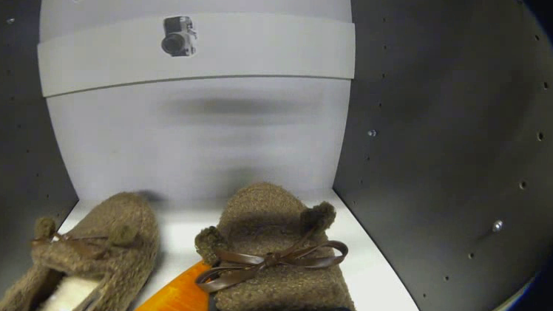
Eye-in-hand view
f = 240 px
[request] The surface at (188, 86) — depth? A rough figure will do. Spell it out.
[reply] twenty-one centimetres
[request] distance from camera to the shoe cabinet at (385, 295)? A rough figure will do. Spell it out.
[reply] seventeen centimetres
[request] which is deeper the shelf at (197, 55) or the white back wall at (200, 139)
[reply] the white back wall
[request] How far are the shelf at (197, 55) and the surface at (83, 255) from each other? A rough figure will do. Spell it out.
[reply] twenty-one centimetres
[request] Which has more distance from the camera: the surface at (214, 199) or the surface at (54, 290)?
[reply] the surface at (214, 199)
